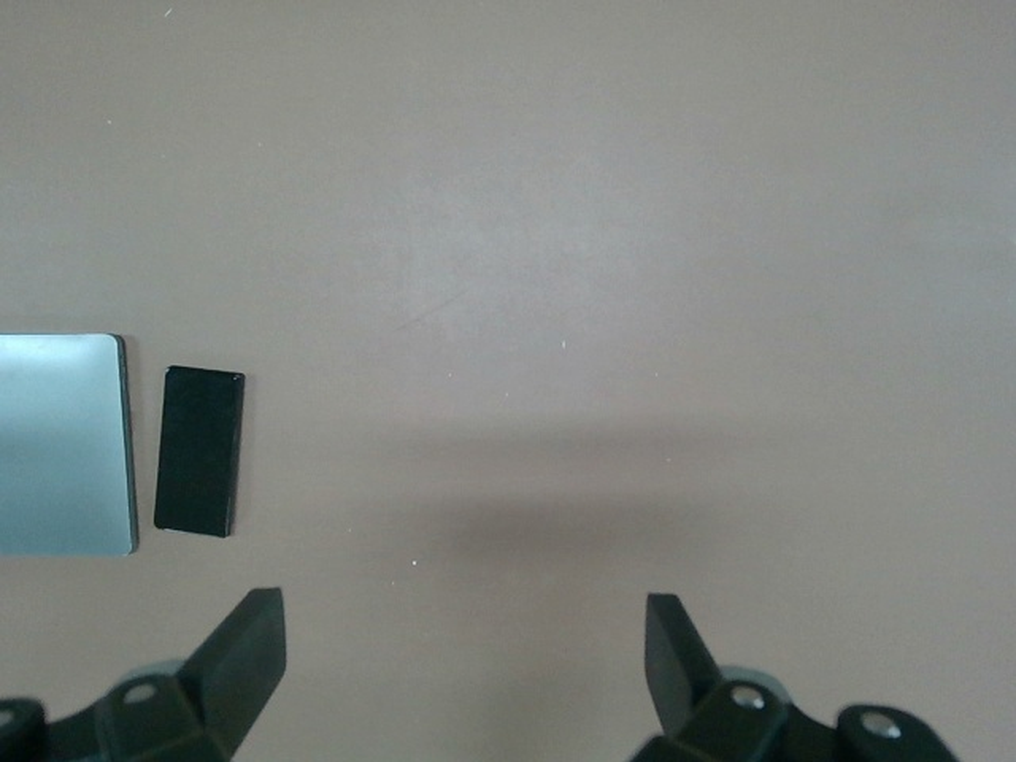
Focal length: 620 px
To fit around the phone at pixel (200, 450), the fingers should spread 2.9 in.
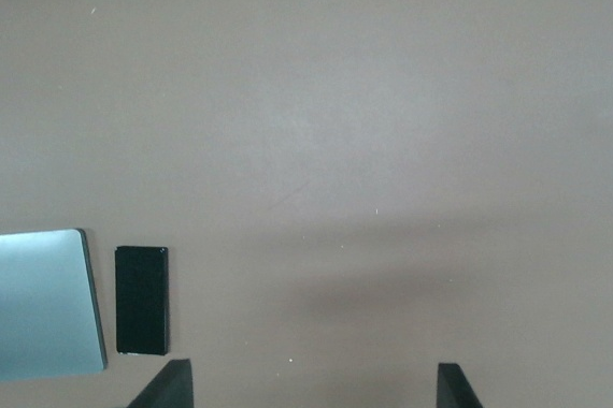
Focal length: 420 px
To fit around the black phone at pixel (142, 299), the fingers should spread 3.0 in.
